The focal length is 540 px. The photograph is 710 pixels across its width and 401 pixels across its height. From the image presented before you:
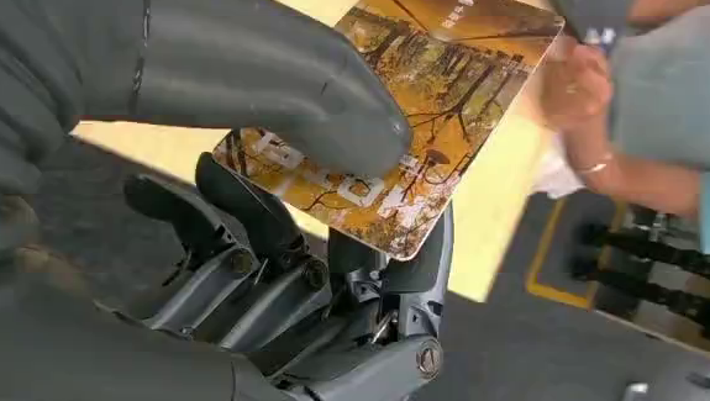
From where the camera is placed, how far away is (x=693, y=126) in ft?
2.38

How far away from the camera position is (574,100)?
56.5 centimetres

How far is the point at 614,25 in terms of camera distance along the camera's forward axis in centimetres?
65.2

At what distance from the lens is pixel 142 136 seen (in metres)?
0.33

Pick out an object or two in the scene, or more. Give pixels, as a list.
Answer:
- card (441, 88)

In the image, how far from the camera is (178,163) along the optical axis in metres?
0.35

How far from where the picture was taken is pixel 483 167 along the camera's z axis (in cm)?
53.8

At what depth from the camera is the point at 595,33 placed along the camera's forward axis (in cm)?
62.7

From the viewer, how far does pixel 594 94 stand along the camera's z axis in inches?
21.85

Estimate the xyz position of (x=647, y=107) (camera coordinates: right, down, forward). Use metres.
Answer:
(0.445, -0.141, 0.785)
